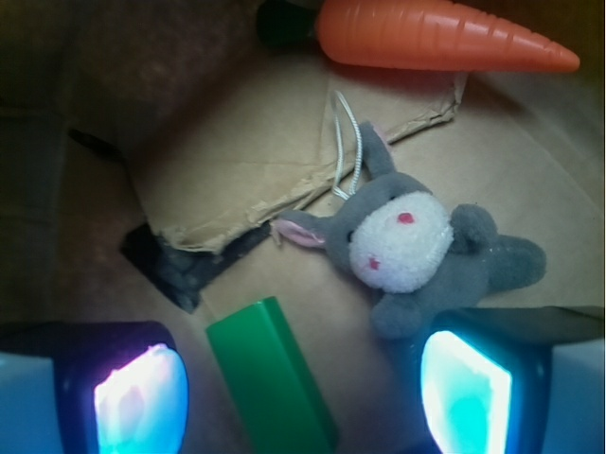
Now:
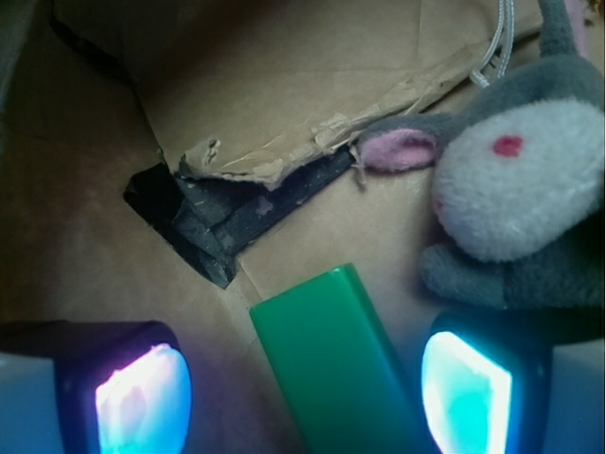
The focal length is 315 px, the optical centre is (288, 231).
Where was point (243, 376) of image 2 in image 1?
[204, 375]
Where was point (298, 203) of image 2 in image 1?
[240, 256]
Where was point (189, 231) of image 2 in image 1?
[165, 274]
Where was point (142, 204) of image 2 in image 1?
[133, 256]
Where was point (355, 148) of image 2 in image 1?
[274, 222]
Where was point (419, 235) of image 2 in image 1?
[318, 277]
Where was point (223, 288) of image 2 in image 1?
[190, 313]
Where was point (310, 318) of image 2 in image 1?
[243, 333]
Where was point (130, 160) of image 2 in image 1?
[123, 223]
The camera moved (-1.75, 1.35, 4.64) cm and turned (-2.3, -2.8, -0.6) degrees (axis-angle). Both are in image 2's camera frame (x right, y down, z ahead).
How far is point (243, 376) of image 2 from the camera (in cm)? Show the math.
In image 1: (204, 375)
Lens distortion: small
Without the rotation = (204, 375) rotated by (2.3, 2.8, 0.6) degrees = (220, 358)
Disparity in x = 220 - 243 = -23 px
Pixels from centre = 220 - 288 = -68 px
Depth = (focal length * move right - pixels from centre * move ahead) / disparity = (315 * (-1.75) - (-68) * 4.64) / (-23) = (-551.25 - (-315.52)) / (-23) = -235.73 / (-23) = 10.2 cm
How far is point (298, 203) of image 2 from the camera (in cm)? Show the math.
In image 1: (240, 256)
Lens distortion: small
Without the rotation = (240, 256) rotated by (2.3, 2.8, 0.6) degrees = (256, 243)
Disparity in x = 256 - 298 = -42 px
Pixels from centre = 256 - 288 = -32 px
Depth = (focal length * move right - pixels from centre * move ahead) / disparity = (315 * (-1.75) - (-32) * 4.64) / (-42) = (-551.25 - (-148.48)) / (-42) = -402.77 / (-42) = 9.6 cm
